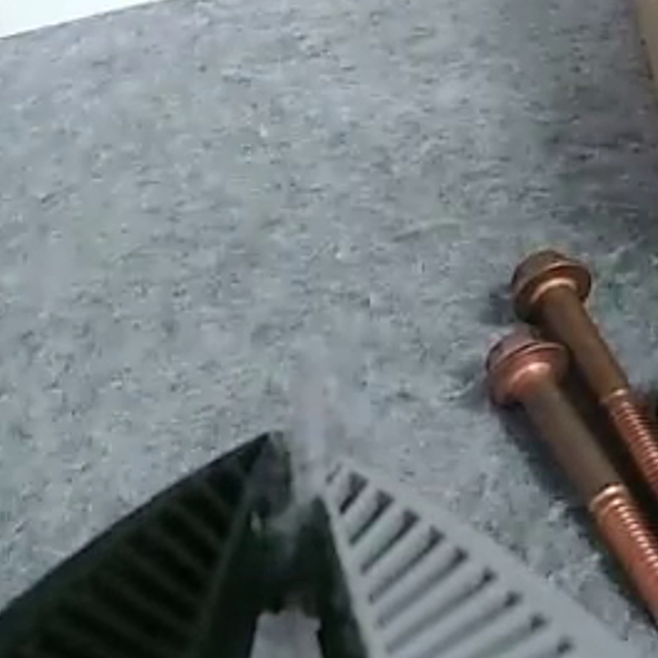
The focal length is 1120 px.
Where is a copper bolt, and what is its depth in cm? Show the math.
Pixel: (530, 363)
Edges: (509, 337), (656, 621)
Span in pixels = √((656 - 509)² + (621 - 337)²) = 320 px
Real span ≈ 6.8 cm
Distance = focal length · real span / span in pixels = 1120 · 6.8 / 320 = 23.8 cm
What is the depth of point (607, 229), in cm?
29.2
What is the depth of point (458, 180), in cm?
32.0
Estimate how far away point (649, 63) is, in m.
0.340
